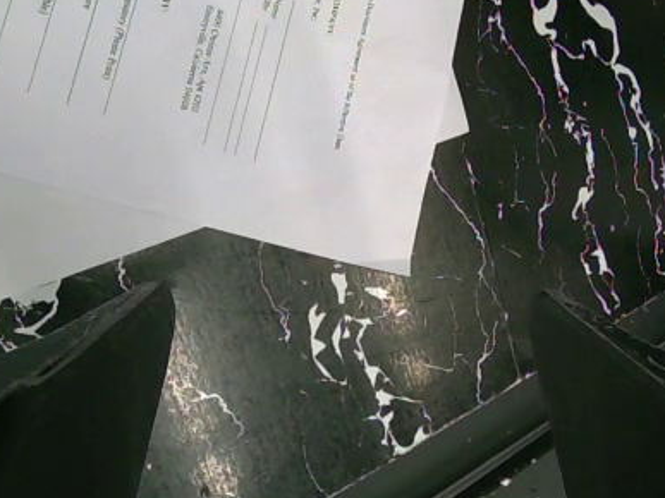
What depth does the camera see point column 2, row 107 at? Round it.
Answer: 23 cm
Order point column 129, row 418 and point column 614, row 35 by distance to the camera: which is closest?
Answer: point column 129, row 418
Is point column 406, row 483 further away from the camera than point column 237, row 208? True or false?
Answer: true
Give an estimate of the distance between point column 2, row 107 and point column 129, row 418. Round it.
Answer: 16 cm
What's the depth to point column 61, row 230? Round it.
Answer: 25 cm
